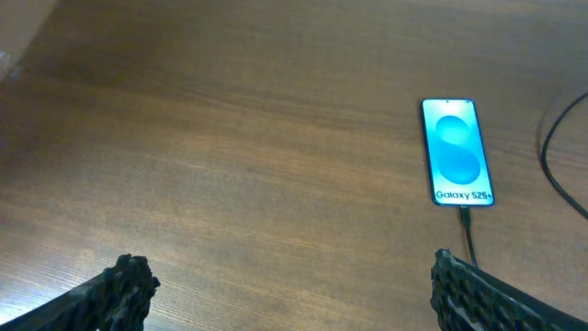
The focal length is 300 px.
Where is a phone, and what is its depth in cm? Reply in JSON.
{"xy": [460, 180], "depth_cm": 38.6}
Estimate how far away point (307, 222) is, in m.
0.376
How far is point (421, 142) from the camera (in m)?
0.414
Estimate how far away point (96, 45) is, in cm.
49.4
